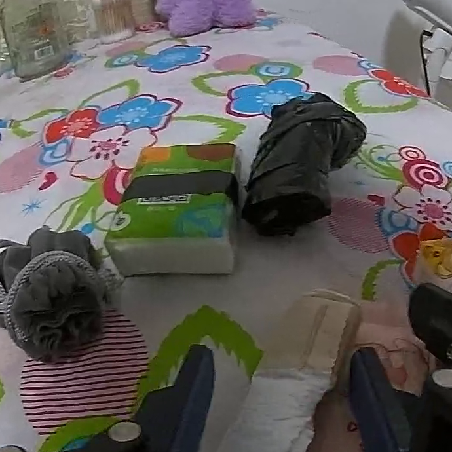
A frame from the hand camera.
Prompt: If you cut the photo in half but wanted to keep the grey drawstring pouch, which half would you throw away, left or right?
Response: right

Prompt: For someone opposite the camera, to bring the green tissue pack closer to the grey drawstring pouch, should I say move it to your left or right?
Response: right

